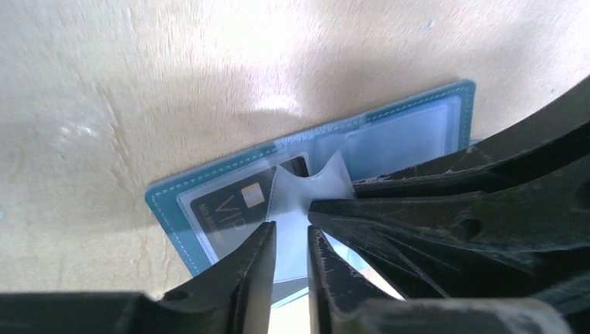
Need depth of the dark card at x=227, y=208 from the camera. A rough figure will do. about 150 millimeters
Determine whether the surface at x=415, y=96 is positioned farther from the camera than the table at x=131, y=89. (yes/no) yes
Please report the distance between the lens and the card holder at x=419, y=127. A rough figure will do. about 153 millimeters
